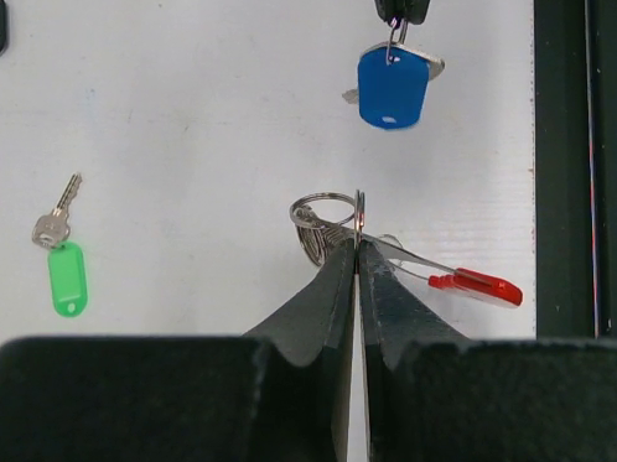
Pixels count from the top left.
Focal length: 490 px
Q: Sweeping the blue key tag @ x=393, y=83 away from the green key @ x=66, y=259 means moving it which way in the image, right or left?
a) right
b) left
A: a
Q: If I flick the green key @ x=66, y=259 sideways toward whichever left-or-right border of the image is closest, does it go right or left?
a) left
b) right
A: a
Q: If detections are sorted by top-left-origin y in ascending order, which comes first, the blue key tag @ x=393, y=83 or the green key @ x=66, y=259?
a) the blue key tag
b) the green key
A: a
